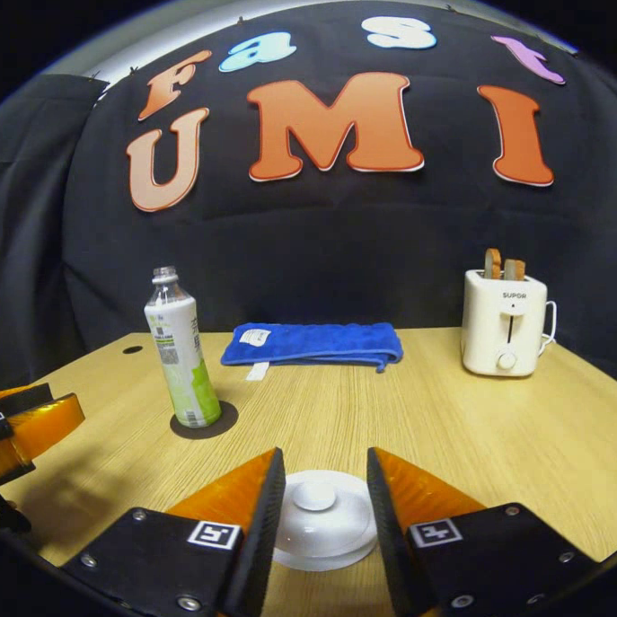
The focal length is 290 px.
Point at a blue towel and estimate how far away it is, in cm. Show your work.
Pixel: (265, 342)
Edges: (226, 347), (401, 347)
Span in pixels = 401 - 226 = 175 px
Physical span ≈ 35.0 cm
Distance from the camera = focal length * physical span / span in pixels = 290 * 35.0 / 175 = 58.0 cm
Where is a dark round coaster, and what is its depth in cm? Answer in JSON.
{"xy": [205, 432], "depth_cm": 31.0}
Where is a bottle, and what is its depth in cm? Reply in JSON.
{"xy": [172, 321], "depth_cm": 26.9}
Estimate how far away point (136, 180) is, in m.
0.60
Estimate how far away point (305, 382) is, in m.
0.44
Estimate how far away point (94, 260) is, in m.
0.74
